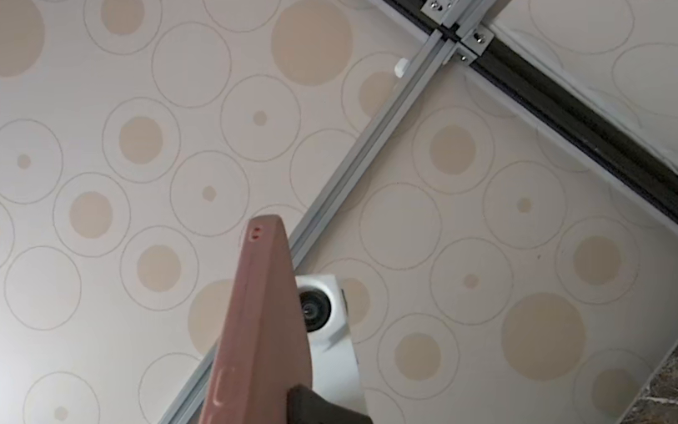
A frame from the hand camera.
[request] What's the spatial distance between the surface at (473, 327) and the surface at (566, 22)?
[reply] Roughly 33.1 cm
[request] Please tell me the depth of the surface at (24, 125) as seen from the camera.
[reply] Roughly 68.5 cm
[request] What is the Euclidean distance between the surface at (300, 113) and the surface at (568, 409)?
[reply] Roughly 49.1 cm
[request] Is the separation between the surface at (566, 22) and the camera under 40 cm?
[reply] No
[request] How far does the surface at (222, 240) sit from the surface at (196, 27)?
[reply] Roughly 25.9 cm
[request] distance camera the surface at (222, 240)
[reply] Roughly 72.3 cm
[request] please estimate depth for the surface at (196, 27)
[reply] Roughly 75.4 cm
